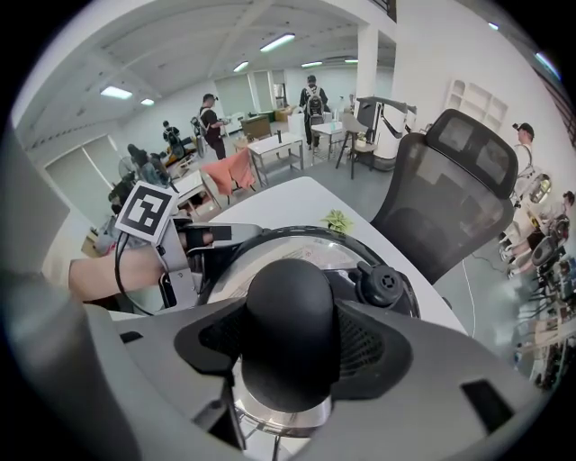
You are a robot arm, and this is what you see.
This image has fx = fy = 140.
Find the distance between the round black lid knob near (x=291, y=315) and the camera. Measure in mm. 71mm
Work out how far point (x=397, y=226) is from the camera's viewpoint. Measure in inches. 21.1in
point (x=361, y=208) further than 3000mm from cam Nope
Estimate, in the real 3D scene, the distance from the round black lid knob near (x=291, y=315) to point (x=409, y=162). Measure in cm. 64.5cm
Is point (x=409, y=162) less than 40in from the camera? Yep
